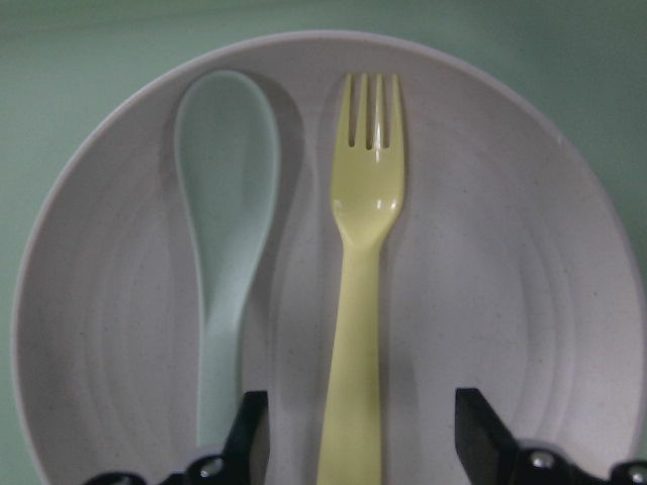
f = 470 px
You're trying to reach the mint-green tray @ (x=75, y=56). Move left or right? Tell me briefly.
Left, as far as I can tell.
Should the hand be moved left or right to match up with the white plate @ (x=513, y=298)? Tell me briefly.
Right, judging by the image.
fingertips to the yellow fork under 1 in?
Nope.
What is the forward (approach-axis) distance from the jaw tips to the mint-green tray? Measure in inches. Tell me briefly.
Around 1.2 in forward.
Tell me how far into the scene the white plate sits, measured from the camera. Measure in inches. Tell me briefly.
6.4 in.
